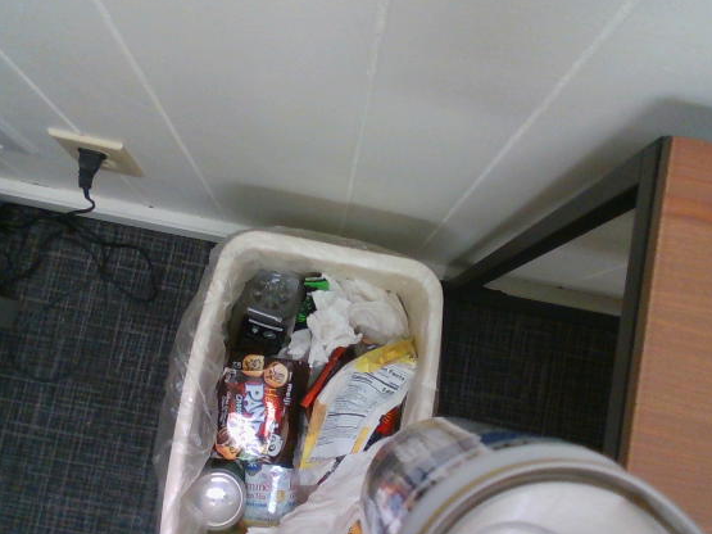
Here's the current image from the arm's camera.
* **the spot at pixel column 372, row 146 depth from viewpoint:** 69.9 centimeters
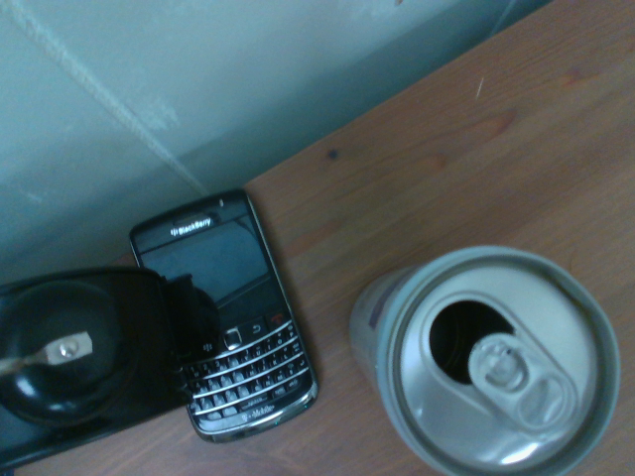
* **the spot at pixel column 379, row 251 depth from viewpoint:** 27.3 centimeters
